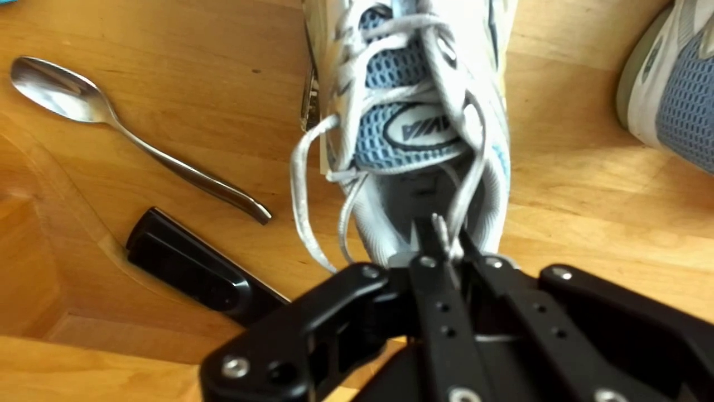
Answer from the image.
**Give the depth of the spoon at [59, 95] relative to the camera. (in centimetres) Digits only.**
29.4

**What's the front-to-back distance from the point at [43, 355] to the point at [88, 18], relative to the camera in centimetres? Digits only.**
7.4

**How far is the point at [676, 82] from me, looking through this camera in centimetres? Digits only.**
23.3

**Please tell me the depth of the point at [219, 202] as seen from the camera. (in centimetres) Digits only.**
35.2

